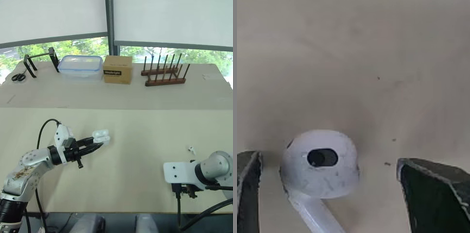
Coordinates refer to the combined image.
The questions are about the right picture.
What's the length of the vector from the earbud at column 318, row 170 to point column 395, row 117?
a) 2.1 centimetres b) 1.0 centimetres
a
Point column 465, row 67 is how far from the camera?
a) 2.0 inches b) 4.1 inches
b
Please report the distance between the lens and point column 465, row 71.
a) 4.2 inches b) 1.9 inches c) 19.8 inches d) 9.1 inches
a
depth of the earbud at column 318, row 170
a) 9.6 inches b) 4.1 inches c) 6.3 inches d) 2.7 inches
b
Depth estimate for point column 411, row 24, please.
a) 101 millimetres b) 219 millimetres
a
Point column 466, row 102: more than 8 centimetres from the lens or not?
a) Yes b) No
a
